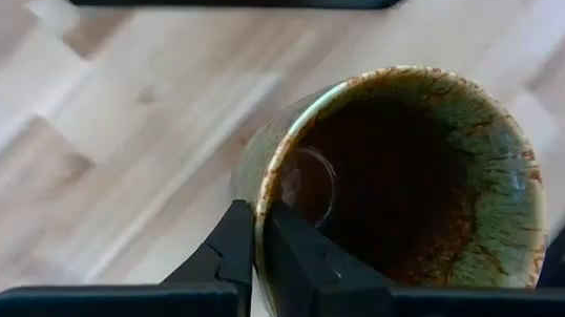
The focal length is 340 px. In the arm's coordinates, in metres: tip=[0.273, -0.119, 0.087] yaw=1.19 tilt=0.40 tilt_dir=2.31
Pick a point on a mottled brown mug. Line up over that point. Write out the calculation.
Mottled brown mug: at (395, 155)
Where the gripper would land: (220, 191)
Offset right in the picture: about 0.072 m
Offset up in the picture: about 0.020 m
Picture right, in the arm's axes = (cos(yaw), sin(yaw)) = (cos(1.19), sin(1.19)) = (0.372, 0.928)
Picture up, in the arm's axes = (-sin(yaw), cos(yaw)) = (-0.928, 0.372)
Move = offset right * picture right + offset up * picture up = 0.072 * (0.372, 0.928) + 0.020 * (-0.928, 0.372) = (0.008, 0.074) m
Target = tip + move = (0.273, -0.119) + (0.008, 0.074) = (0.281, -0.045) m
Distance to move = sqrt(0.008^2 + 0.074^2) = 0.074 m
Lined up to begin with (within 0.02 m)? 0.074 >= 0.02, so no
